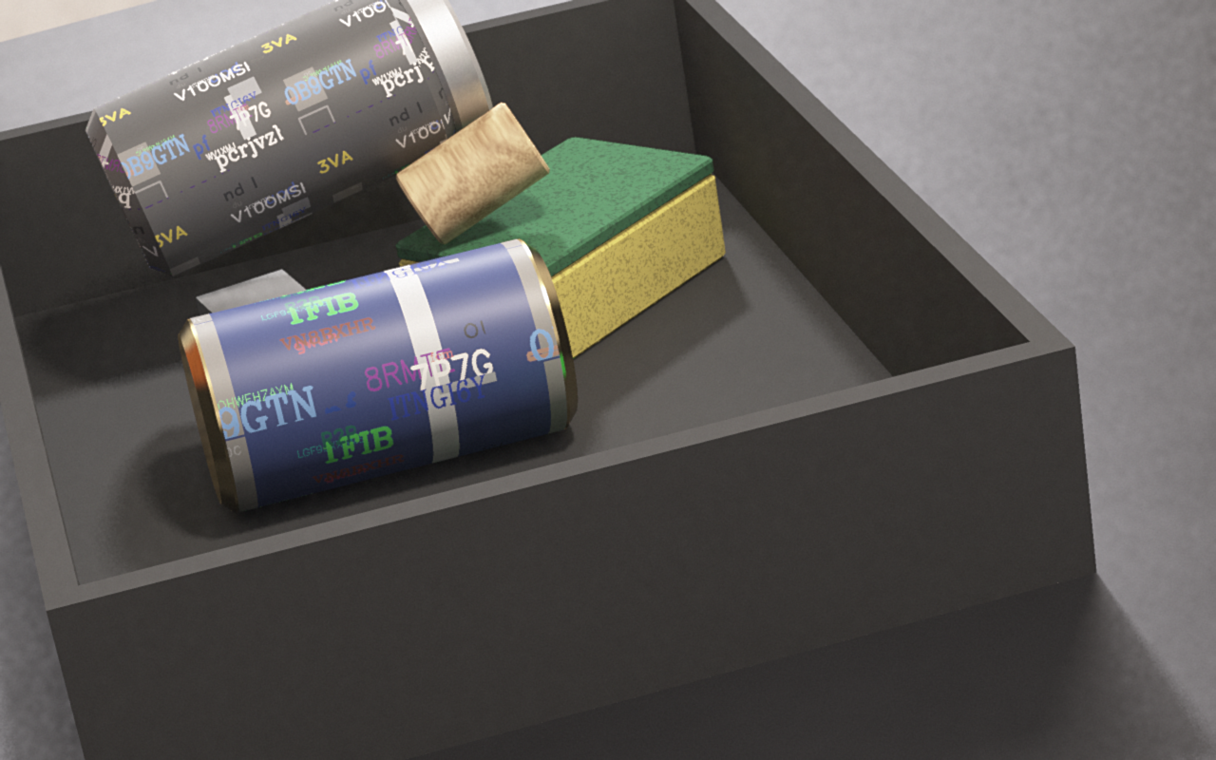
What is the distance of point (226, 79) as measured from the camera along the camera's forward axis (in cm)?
110.7

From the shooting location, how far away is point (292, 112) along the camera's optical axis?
1.103 metres

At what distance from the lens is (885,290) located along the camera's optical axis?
1.055m

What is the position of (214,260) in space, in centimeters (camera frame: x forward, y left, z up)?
(124.9, 15.5, 4.7)

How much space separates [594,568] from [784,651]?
6.7cm

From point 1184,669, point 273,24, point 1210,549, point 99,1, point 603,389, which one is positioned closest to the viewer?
point 1184,669

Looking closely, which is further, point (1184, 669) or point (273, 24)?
point (273, 24)

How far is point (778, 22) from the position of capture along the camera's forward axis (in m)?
1.421

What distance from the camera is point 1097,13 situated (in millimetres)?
1370

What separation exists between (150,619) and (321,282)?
37.0 centimetres

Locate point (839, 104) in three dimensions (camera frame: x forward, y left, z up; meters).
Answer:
(1.319, -0.096, 0.115)

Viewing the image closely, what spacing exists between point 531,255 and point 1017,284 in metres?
0.192

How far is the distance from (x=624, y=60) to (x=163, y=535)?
1.043ft

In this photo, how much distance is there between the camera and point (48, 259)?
1231 mm

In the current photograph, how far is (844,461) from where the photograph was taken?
90.4 centimetres

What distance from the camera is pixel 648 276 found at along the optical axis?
114.8 cm

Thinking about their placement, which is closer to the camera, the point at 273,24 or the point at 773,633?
the point at 773,633

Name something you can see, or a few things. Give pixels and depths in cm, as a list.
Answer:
- cylinder (472,174): 111.2 cm
- can (379,374): 102.4 cm
